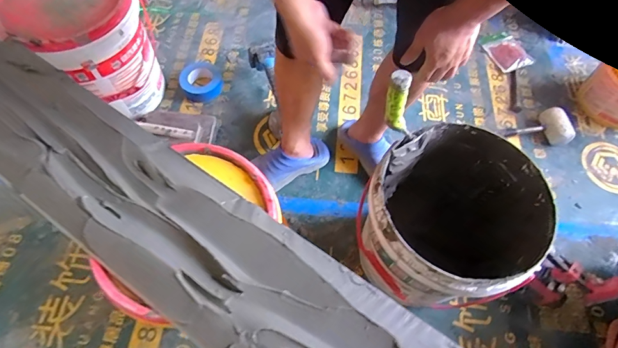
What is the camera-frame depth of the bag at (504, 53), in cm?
129.1
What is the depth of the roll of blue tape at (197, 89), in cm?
118.3
